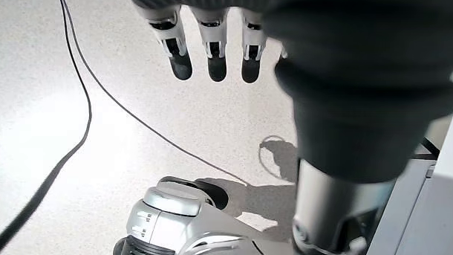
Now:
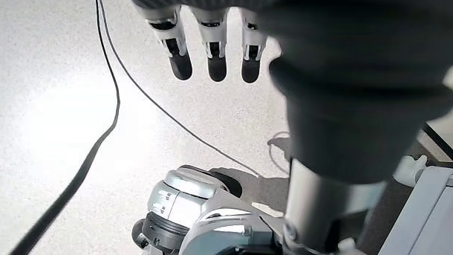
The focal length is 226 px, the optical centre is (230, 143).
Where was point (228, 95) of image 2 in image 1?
[207, 102]
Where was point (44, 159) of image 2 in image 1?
[12, 181]
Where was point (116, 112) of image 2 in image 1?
[87, 127]
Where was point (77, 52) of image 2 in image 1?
[44, 65]
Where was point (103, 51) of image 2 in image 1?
[73, 63]
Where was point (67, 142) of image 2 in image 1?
[37, 161]
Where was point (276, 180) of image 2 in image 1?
[262, 184]
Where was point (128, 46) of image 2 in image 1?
[99, 57]
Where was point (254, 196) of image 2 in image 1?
[241, 203]
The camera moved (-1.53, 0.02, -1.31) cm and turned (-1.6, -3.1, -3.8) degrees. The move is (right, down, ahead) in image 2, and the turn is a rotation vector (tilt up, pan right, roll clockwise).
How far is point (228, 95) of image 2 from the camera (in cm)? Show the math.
Match in image 1: (207, 102)
Lens distortion: small
Corrected for the turn = (207, 102) rotated by (1.6, 3.1, 3.8) degrees = (222, 95)
Parallax in x = 222 - 228 = -6 px, too small to triangulate
Depth ≈ 68.4 cm
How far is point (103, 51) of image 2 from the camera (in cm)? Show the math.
Match in image 1: (73, 63)
Lens distortion: small
Corrected for the turn = (73, 63) rotated by (1.6, 3.1, 3.8) degrees = (95, 49)
Parallax in x = 95 - 103 = -8 px, too small to triangulate
Depth ≈ 60.8 cm
